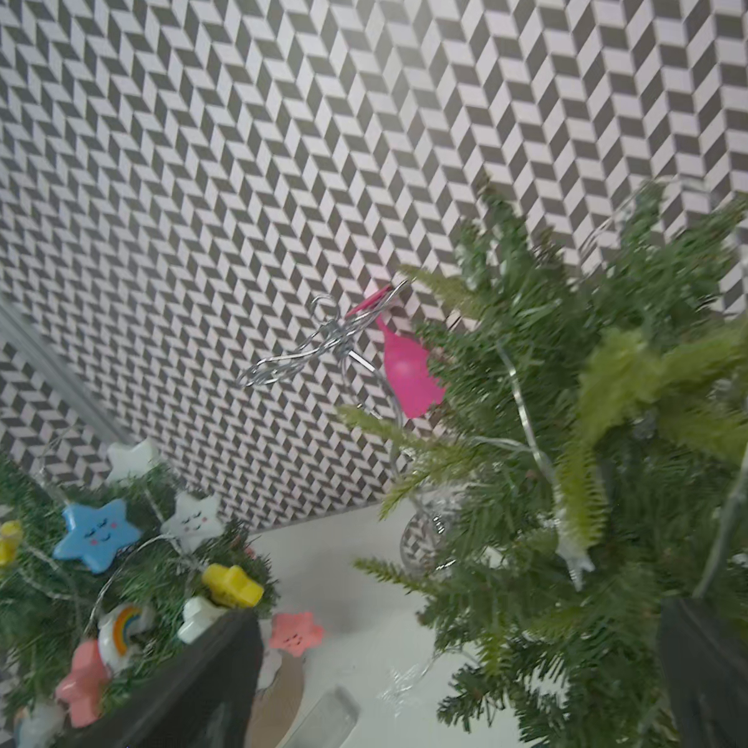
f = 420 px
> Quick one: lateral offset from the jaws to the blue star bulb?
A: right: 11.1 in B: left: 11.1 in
B
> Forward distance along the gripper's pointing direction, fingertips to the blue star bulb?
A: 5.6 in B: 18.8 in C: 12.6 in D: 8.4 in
D
